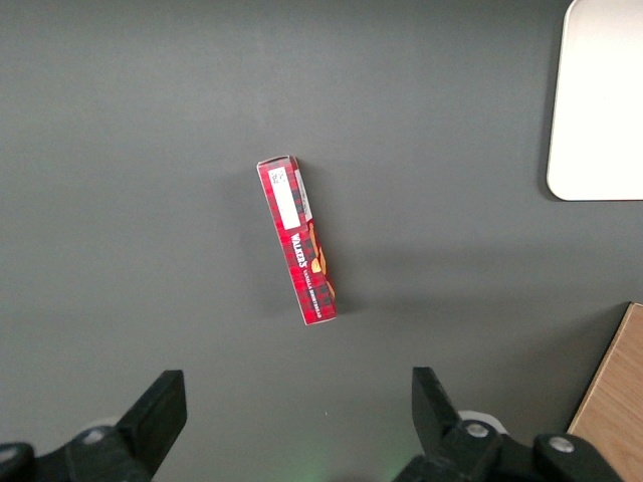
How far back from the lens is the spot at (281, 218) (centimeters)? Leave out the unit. 47.4
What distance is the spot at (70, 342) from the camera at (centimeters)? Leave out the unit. 63.3
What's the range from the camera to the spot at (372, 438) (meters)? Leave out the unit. 0.652
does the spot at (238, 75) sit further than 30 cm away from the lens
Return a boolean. true
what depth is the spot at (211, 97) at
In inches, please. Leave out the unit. 21.3
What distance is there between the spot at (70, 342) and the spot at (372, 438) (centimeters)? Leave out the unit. 52.2
